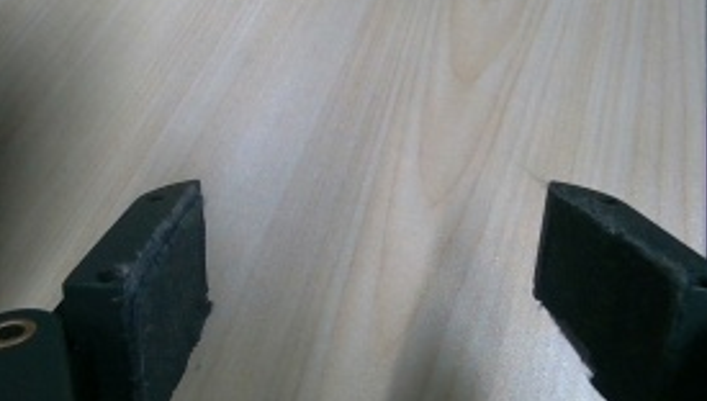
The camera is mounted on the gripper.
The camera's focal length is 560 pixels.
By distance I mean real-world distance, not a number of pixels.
The distance of the spot at pixel [464, 235] from the spot at pixel [330, 196] is about 0.036 m.
Given the spot at pixel [127, 93] and the spot at pixel [335, 394], the farther one from the lens is the spot at pixel [127, 93].
Of the two, the spot at pixel [464, 235] and the spot at pixel [651, 57], the one nearest the camera is the spot at pixel [464, 235].
The spot at pixel [93, 224] lies at roughly 0.144 m from the camera.
The camera sees the spot at pixel [330, 196] at a depth of 0.150 m.
